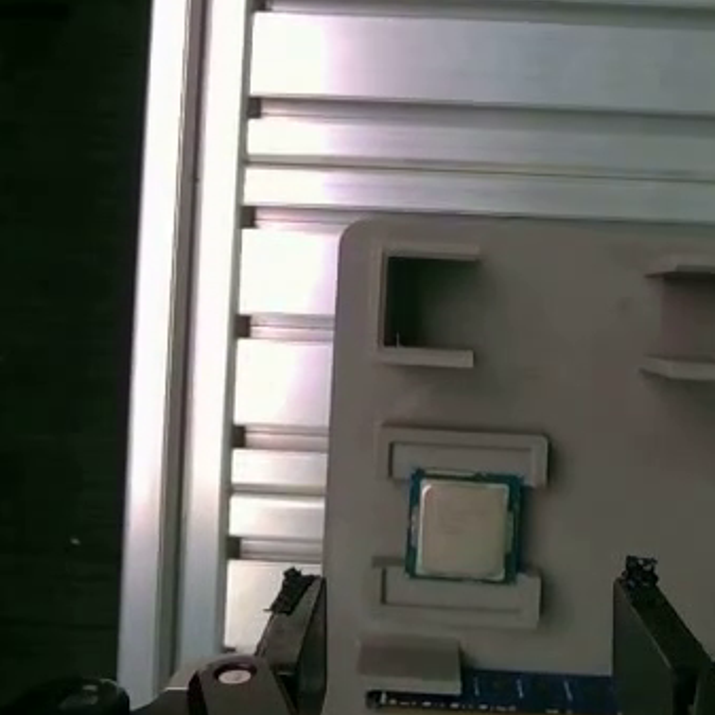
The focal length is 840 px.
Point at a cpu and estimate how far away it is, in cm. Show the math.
Location: (465, 525)
Endpoints: (407, 524), (520, 529)
Apparent size = √((520 - 407)² + (529 - 524)²) = 113 px
Actual size ≈ 3.8 cm
Distance from the camera = focal length × actual size / apparent size = 840 × 3.8 / 113 = 28.2 cm
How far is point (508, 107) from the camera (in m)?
0.308
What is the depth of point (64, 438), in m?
1.164
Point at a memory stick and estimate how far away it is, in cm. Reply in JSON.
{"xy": [533, 688], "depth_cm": 28.2}
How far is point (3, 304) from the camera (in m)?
1.174
